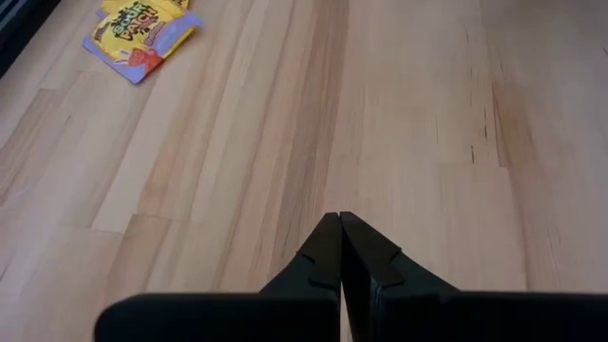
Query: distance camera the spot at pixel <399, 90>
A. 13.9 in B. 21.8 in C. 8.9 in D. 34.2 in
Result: C
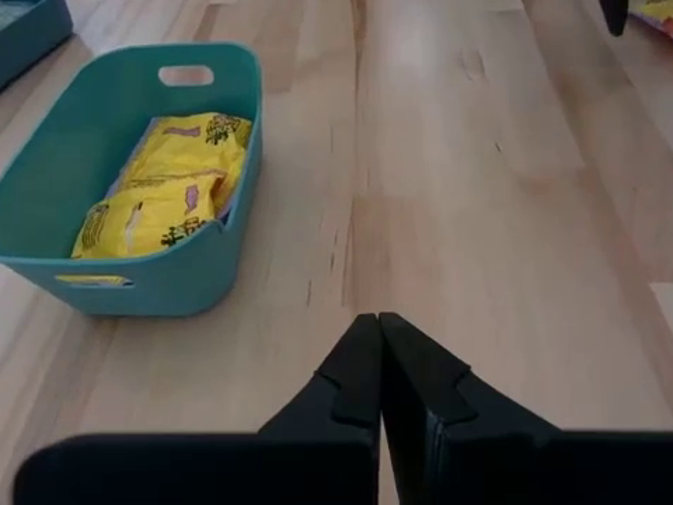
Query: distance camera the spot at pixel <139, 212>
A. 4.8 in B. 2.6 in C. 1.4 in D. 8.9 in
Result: D
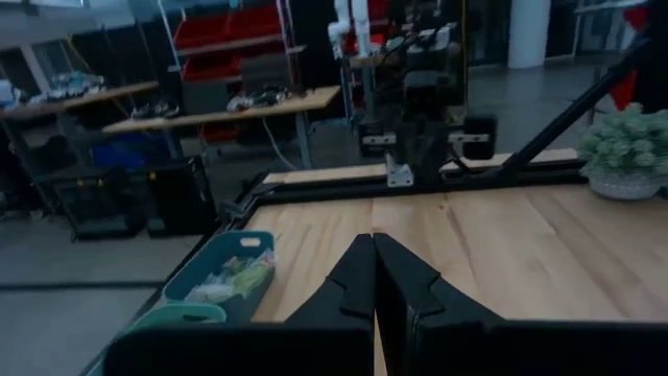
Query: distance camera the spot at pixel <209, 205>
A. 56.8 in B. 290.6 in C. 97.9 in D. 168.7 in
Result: C
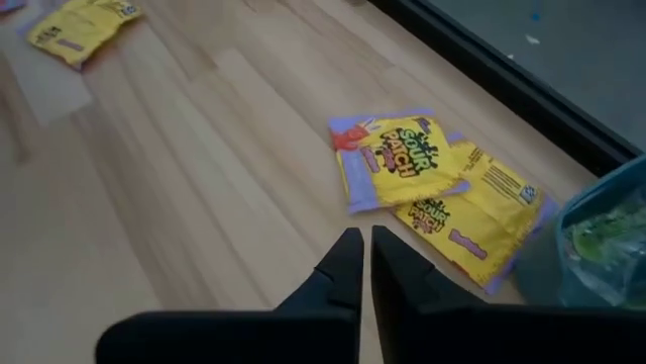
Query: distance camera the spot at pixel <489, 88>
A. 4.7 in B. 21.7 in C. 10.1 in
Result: C
